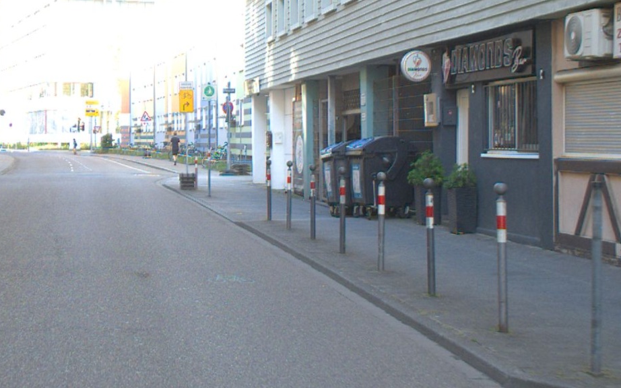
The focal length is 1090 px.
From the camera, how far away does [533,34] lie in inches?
602

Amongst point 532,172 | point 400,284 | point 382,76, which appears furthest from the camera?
point 382,76

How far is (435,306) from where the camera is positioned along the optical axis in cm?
1018

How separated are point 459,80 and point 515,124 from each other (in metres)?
2.56

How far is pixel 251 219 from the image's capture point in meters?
21.6

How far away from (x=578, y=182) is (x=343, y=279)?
367 centimetres

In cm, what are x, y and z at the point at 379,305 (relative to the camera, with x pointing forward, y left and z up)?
(1084, -66, -103)

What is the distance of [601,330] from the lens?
30.0 ft

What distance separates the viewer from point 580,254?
14.1m

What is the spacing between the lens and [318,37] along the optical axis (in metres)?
26.5

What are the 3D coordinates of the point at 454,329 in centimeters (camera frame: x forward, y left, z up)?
(910, -116, -104)

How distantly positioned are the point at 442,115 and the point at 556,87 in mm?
4219

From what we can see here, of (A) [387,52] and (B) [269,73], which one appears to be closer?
(A) [387,52]

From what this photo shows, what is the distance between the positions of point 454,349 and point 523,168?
756 cm

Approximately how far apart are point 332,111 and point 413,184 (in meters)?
8.22

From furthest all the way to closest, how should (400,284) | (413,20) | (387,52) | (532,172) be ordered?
(387,52) > (413,20) > (532,172) > (400,284)

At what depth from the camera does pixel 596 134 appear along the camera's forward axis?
45.6 feet

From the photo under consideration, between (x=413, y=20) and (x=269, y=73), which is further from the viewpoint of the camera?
(x=269, y=73)

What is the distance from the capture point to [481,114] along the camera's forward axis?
17.2 meters

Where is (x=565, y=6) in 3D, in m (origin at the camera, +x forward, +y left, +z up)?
(13.65, -3.11, 2.20)

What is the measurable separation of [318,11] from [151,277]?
585 inches

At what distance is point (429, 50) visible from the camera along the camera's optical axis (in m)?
19.1
